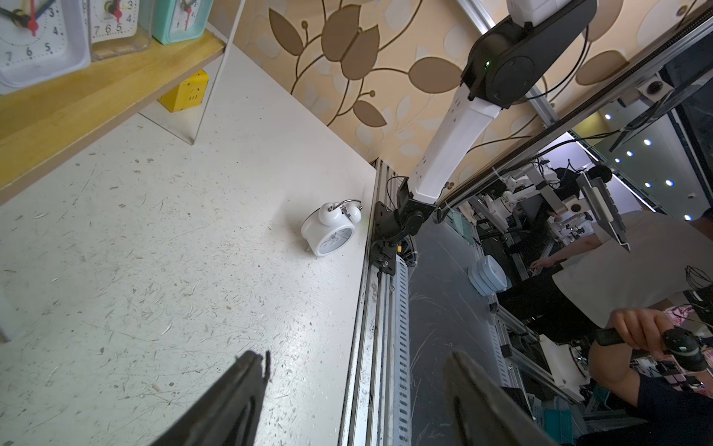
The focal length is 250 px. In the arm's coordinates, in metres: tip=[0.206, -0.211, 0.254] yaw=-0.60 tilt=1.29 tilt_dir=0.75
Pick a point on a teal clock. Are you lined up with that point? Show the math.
Teal clock: pixel (179, 16)
Where the gripper would land if lowered straight down: (201, 428)
Error right in the picture ≈ -0.163 m
Error up in the picture ≈ 0.258 m
Picture right, in the arm's axes = (cos(yaw), sin(yaw)) = (cos(-0.60), sin(-0.60)) = (0.825, -0.565)
Picture up, in the arm's axes = (-sin(yaw), cos(yaw)) = (0.565, 0.825)
Move = error right × picture right + error up × picture up = -0.163 × (0.825, -0.565) + 0.258 × (0.565, 0.825) = (0.011, 0.305) m
Target = tip + move = (0.206, -0.211) + (0.011, 0.305) = (0.217, 0.094) m
Distance to move = √(0.011² + 0.305²) = 0.305 m
Lined up (within 0.02 m)? 0.305 ≥ 0.02, so no
